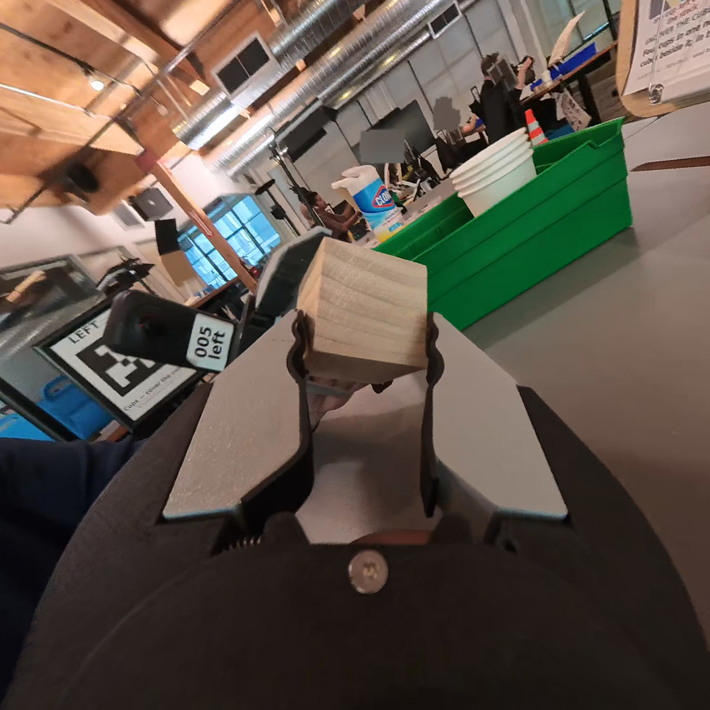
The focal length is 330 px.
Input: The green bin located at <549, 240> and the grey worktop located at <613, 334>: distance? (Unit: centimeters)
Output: approximately 13.6 cm
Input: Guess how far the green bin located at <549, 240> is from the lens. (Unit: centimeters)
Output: approximately 32.4 cm
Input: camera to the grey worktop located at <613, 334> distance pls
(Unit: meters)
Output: approximately 0.234 m
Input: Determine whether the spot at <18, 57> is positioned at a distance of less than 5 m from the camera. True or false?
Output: true
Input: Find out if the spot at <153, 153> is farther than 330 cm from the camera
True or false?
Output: true
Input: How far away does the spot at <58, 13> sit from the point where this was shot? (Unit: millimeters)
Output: approximately 2687 mm
